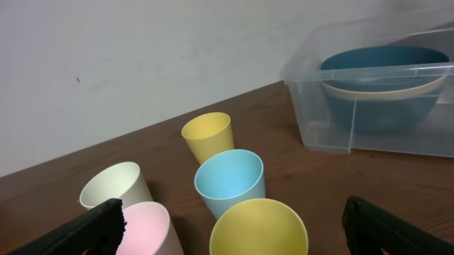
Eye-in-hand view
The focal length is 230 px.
**Left or right: which direction should I push the container located at column 372, row 107 to widen its gap from the photo's centre line?**
Right

**Cropping in from just one edge, from which edge, bottom or top, would the light blue cup located at column 229, row 180 survive longer than the yellow cup located at column 259, row 227?**
Bottom

